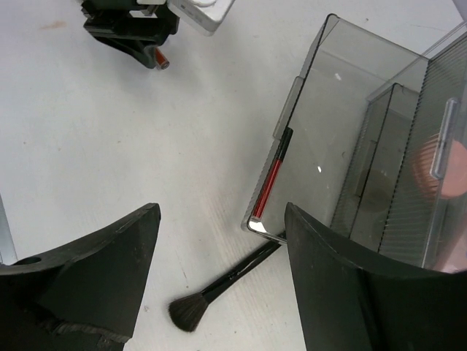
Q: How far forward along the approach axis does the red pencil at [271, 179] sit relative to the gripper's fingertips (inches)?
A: Roughly 4.0 in
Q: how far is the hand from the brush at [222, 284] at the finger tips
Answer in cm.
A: Roughly 19.2 cm
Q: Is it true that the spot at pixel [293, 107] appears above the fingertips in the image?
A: Yes
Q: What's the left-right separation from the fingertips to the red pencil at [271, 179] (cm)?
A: Right 4.4 cm
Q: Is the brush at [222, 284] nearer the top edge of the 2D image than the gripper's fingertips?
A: No
